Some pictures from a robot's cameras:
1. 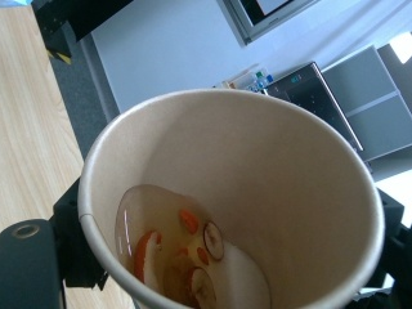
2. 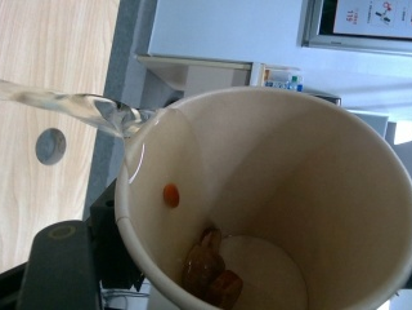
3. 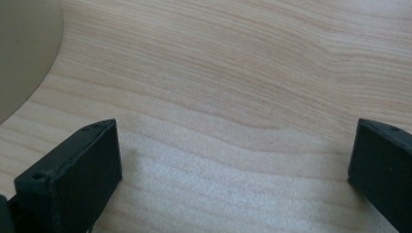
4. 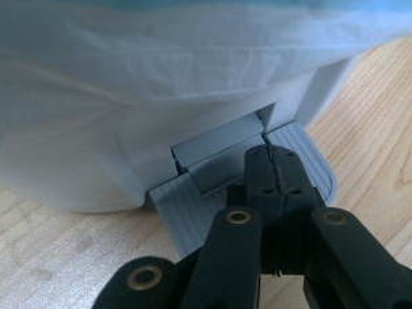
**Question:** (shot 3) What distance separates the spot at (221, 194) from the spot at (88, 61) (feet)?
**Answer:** approx. 0.3 feet

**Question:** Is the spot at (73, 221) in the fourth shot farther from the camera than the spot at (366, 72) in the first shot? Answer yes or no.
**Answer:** no

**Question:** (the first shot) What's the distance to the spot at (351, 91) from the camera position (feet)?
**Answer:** approx. 6.2 feet

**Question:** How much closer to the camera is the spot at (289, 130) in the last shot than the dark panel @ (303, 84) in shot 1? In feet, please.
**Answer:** 5.2 feet

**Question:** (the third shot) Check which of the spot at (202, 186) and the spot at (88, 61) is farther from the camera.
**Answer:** the spot at (88, 61)

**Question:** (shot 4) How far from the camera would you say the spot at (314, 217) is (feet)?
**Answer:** approx. 0.2 feet

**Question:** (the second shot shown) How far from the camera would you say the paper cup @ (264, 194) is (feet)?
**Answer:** approx. 0.4 feet

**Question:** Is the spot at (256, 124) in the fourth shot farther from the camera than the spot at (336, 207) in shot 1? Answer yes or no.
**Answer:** yes

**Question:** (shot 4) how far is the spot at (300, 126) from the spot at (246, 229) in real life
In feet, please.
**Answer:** approx. 0.2 feet

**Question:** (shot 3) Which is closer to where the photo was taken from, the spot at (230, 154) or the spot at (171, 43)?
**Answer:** the spot at (230, 154)

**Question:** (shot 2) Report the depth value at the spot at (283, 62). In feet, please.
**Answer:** approx. 4.6 feet

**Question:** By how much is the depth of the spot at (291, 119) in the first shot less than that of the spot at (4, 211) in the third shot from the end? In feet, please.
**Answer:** 0.8 feet

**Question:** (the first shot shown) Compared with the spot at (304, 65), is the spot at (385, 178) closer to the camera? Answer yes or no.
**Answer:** no

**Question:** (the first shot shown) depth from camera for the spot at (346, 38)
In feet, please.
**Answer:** approx. 5.2 feet

